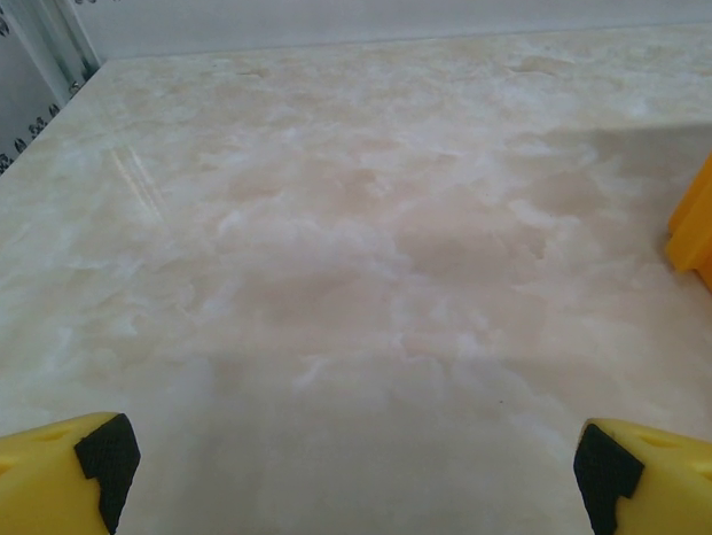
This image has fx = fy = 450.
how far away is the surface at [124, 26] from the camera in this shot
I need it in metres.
around 0.415 metres

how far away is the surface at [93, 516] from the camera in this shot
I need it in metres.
around 0.080 metres

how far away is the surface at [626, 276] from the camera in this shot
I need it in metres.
around 0.199 metres

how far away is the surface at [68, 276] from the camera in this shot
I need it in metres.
around 0.229 metres

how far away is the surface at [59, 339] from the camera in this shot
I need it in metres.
around 0.202 metres

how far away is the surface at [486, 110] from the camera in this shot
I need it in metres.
around 0.296 metres

